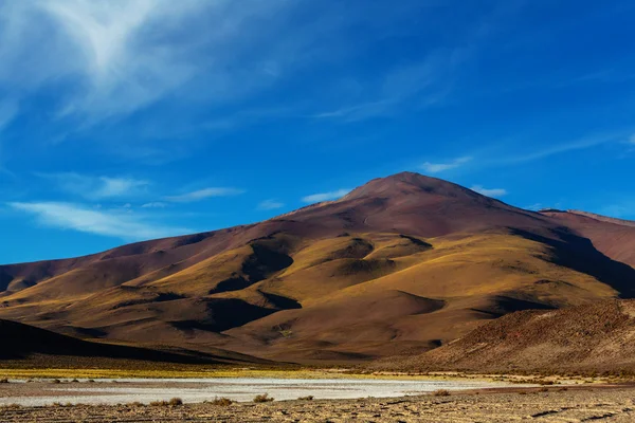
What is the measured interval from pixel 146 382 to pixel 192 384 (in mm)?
4615

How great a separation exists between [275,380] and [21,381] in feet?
69.9

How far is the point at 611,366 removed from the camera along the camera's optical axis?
2832 inches

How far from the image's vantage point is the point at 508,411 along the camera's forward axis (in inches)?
1079

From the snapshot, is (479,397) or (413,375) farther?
(413,375)

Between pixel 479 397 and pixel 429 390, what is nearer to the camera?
pixel 479 397

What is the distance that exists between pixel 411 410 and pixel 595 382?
32.6 m

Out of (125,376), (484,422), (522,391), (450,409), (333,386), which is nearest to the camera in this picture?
(484,422)

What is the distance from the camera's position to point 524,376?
6881cm

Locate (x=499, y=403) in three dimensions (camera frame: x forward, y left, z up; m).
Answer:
(31.95, -7.99, -8.46)

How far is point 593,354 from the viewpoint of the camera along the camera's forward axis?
7806 cm

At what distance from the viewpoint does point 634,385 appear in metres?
48.8

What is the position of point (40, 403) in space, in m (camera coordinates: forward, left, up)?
(32.84, 12.53, -8.69)

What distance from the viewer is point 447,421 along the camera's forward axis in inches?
953

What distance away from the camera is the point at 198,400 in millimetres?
36906

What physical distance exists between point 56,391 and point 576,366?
179 ft

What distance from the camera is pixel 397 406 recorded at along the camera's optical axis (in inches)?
1220

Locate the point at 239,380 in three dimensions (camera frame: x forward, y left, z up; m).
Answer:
(65.62, 7.03, -15.27)

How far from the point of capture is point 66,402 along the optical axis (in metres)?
33.9

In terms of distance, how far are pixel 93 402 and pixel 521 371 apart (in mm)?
53348

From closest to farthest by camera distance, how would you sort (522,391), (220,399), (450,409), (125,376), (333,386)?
(450,409) → (220,399) → (522,391) → (333,386) → (125,376)

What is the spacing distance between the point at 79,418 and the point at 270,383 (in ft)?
112

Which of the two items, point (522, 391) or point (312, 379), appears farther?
point (312, 379)
